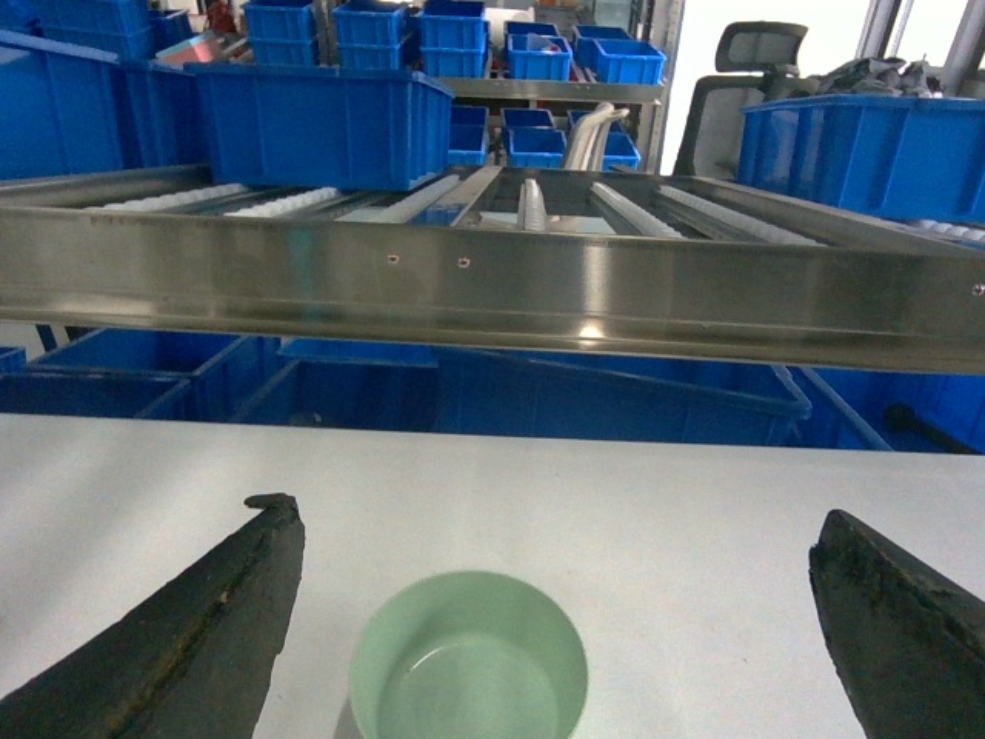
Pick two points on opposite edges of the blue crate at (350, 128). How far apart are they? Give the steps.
Real size: about 40.6 cm
Opposite edges: (202, 121), (448, 134)
Size in the image = sqrt((448 - 202)^2 + (134 - 121)^2) = 246 px
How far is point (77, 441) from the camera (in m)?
0.53
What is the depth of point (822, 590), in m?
0.10
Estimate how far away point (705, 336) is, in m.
0.53
